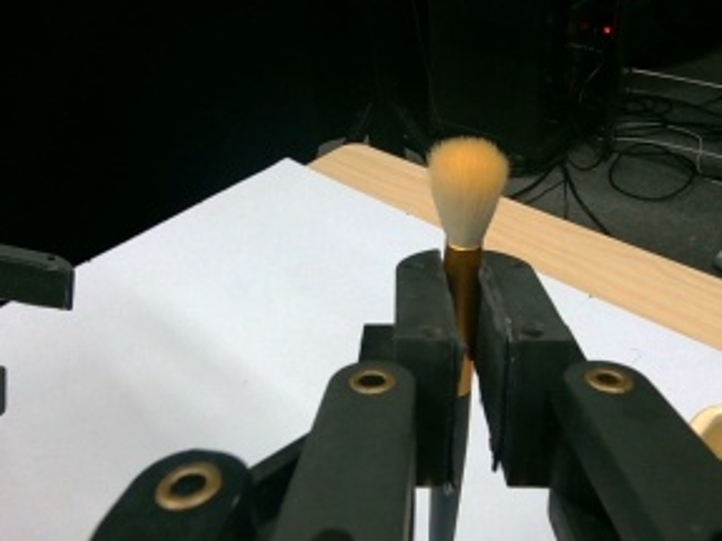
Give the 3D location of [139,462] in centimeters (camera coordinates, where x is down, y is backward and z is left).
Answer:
(12.5, -37.0, 14.4)

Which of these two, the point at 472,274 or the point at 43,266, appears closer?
the point at 472,274

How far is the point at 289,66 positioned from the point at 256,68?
11.3 cm

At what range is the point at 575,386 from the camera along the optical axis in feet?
0.219

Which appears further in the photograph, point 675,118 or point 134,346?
point 675,118

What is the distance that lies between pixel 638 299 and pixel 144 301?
424 mm

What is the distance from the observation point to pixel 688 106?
1.954m

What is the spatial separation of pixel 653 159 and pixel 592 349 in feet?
5.305

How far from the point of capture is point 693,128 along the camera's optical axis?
1.824m

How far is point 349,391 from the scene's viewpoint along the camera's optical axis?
0.067m

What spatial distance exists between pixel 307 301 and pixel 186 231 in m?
0.181

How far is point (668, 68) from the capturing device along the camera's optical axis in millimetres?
1976

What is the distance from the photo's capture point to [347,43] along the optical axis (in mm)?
1577

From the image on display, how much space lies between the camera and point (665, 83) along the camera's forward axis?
201.7cm

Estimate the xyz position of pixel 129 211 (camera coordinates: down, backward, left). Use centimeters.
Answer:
(-13.6, -130.5, 53.1)

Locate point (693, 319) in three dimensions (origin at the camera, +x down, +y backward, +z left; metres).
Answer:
(0.039, -0.409, -0.264)

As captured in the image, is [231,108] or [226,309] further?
[231,108]

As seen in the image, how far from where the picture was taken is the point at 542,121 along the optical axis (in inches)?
65.72

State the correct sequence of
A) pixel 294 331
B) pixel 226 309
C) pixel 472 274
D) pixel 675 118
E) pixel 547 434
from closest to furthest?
pixel 547 434
pixel 472 274
pixel 294 331
pixel 226 309
pixel 675 118

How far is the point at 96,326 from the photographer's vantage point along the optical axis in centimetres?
47.8

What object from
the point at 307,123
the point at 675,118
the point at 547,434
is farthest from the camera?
the point at 675,118

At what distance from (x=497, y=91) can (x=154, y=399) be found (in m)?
1.485

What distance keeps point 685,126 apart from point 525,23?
835mm
